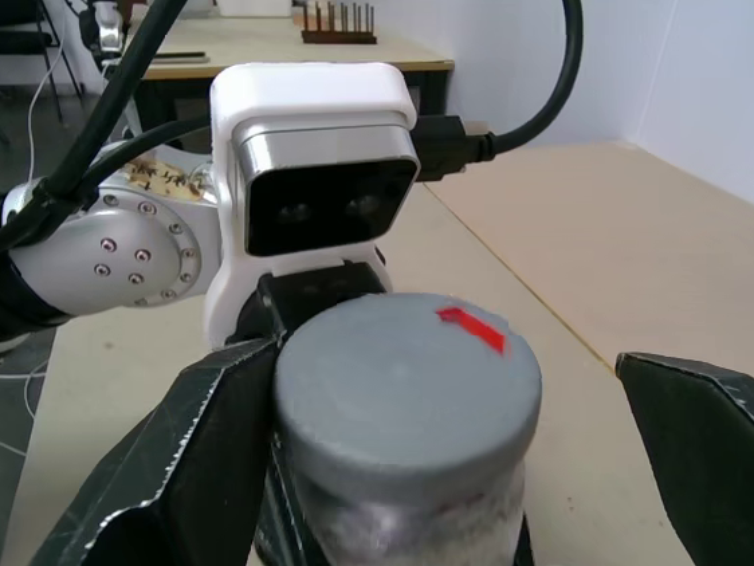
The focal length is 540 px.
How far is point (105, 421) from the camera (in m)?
0.323
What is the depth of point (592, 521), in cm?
28.6
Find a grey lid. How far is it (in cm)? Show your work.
Location: (403, 411)
Edges: (277, 399), (540, 399)
Size in pixels = 540 − 277 = 263 px
Actual size ≈ 4.4 cm
Depth = focal length × actual size / size in pixels = 540 × 4.4 / 263 = 9.0 cm
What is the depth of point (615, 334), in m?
0.429
